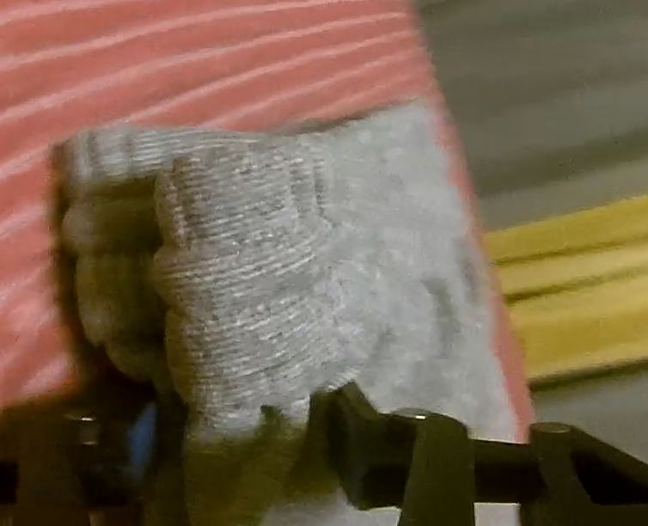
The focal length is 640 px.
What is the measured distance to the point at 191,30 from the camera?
196 millimetres

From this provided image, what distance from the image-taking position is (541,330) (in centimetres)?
115.7

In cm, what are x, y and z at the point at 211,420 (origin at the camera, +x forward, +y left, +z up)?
(12.4, 2.2, -3.1)

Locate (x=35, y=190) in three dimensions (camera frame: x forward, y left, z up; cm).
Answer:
(13.3, 6.4, 1.6)

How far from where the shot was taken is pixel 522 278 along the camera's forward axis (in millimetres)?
1131

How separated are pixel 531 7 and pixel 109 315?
98.7 centimetres

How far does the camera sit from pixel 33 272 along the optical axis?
0.422 ft

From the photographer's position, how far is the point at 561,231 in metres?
1.07

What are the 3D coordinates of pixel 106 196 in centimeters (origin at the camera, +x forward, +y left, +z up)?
(13.6, 4.7, 1.5)

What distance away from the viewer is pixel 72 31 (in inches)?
5.90

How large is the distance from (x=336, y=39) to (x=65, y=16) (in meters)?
0.17

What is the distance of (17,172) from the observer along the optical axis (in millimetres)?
130

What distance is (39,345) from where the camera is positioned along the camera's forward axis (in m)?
0.13

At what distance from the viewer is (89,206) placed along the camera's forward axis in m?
0.13
